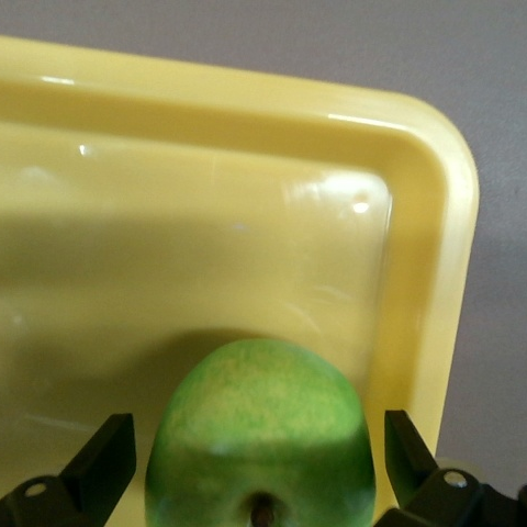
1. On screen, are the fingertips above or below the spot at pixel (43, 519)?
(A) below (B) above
B
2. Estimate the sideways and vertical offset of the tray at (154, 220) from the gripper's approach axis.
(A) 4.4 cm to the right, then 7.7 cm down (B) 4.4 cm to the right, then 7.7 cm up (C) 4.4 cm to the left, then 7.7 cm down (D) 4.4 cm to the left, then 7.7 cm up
D
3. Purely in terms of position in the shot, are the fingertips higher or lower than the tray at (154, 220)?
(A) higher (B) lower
B
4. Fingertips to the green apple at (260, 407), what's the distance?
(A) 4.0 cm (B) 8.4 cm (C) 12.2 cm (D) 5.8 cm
A
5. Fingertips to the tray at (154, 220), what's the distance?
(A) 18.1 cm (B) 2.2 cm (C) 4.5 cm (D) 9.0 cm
D
